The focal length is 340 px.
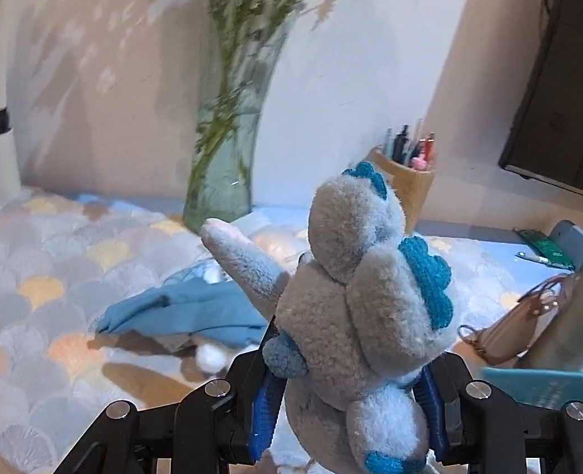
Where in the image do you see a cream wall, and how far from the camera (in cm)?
[361,48], 40.3 cm

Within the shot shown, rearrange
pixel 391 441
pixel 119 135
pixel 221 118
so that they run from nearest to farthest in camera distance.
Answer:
pixel 391 441, pixel 221 118, pixel 119 135

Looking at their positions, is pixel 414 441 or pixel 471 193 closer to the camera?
pixel 414 441

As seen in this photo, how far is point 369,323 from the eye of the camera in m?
0.07

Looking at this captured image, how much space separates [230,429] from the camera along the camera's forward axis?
0.238ft

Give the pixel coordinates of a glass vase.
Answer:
(225, 154)

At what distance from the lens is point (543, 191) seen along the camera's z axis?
0.59 m

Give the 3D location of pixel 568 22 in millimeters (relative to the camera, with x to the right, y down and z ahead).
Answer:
(378, -314, 293)

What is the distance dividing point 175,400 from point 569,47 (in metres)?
0.63

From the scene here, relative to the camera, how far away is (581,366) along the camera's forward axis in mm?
220

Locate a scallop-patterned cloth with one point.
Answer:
(16, 309)

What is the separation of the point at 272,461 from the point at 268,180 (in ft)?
1.24

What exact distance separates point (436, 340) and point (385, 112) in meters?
0.45

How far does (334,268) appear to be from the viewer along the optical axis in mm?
87

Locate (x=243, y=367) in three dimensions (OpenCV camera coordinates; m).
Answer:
(-0.015, 0.037, 0.093)

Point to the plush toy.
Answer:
(361, 309)

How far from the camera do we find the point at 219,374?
24.8 cm

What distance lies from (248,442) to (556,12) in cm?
56.0

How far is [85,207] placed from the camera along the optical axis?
413 mm

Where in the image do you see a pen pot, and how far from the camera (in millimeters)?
[408, 187], 429 millimeters

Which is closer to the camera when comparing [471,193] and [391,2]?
[391,2]

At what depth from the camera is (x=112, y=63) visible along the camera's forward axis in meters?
0.36
